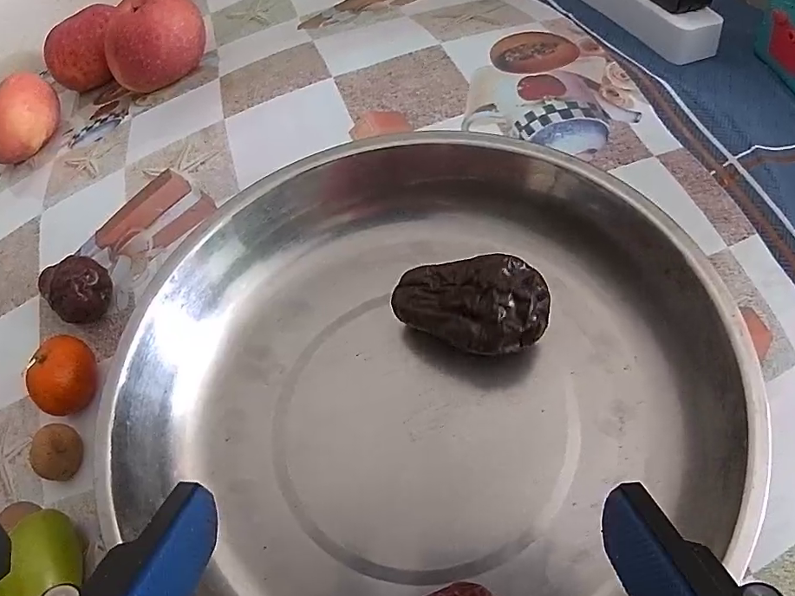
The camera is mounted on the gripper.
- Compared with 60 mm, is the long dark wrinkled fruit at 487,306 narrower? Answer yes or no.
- Yes
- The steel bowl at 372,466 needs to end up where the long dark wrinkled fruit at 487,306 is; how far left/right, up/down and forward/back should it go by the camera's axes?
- Right by 39 mm, up by 56 mm and back by 11 mm
